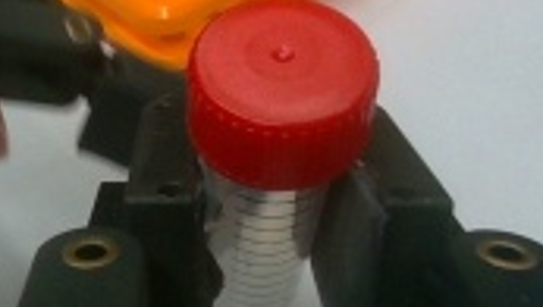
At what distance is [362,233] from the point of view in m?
0.079

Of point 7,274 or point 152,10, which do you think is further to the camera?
point 152,10

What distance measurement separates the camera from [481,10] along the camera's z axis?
1.167ft

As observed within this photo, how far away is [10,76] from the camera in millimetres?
109

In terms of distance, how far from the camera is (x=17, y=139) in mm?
283

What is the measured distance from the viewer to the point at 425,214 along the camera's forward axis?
7.6cm

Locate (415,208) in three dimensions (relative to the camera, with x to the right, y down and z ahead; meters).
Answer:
(0.015, 0.006, 0.076)

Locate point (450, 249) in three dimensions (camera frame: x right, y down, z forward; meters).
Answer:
(0.018, 0.010, 0.074)

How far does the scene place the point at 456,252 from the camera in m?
0.073

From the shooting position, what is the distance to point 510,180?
28.4 cm

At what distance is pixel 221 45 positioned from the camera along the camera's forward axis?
68mm

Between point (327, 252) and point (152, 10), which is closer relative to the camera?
point (327, 252)

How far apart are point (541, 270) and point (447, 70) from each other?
26.4cm

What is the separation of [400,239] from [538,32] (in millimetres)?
301

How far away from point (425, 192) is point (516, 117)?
0.809 feet

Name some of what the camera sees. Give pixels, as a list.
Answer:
- red-capped tube [277, 192]
